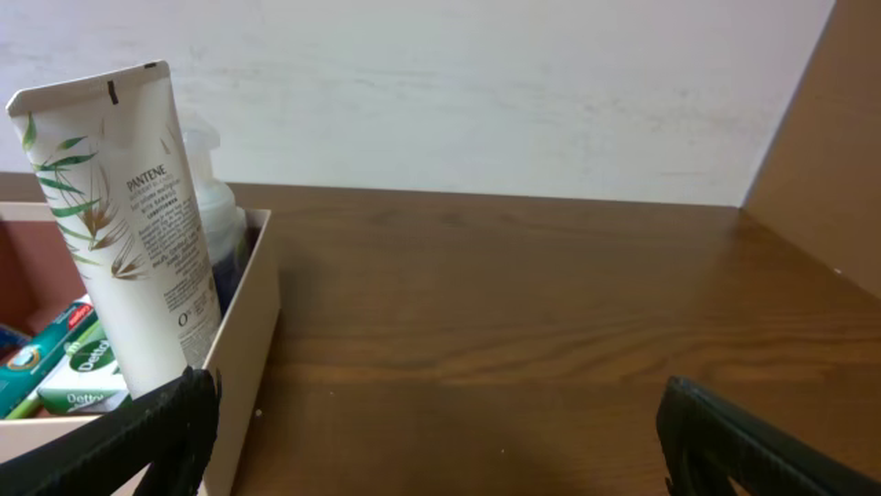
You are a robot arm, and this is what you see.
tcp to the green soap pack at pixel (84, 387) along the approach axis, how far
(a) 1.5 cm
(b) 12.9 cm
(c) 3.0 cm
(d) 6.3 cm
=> (b)
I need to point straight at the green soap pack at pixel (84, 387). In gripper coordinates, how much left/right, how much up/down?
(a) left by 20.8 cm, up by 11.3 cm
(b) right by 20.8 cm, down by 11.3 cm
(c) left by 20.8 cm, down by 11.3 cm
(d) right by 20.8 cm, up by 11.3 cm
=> (c)
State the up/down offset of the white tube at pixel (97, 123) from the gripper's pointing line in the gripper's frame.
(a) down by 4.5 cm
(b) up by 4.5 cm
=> (b)
